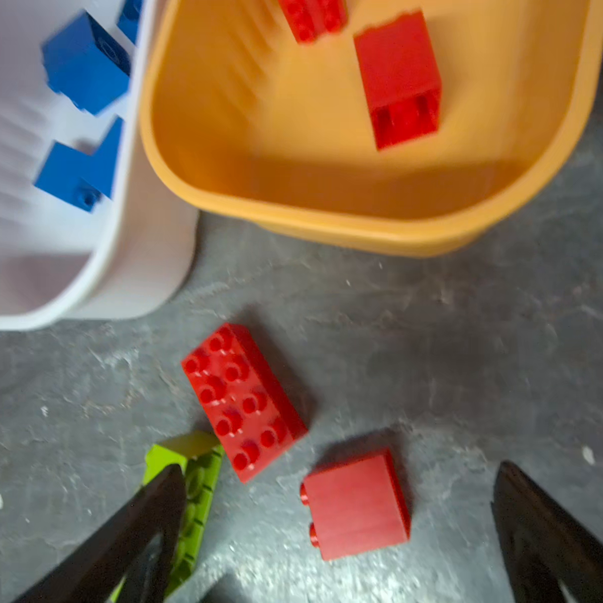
Aligning the TCP with the yellow tub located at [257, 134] requires a shift to the left.
Aligning the fingers with the yellow tub, as seen in the wrist camera, takes a vertical move of 7.5 cm up.
Moving straight along its axis, the tool tip reaches the level of the yellow tub after 15.3 cm.
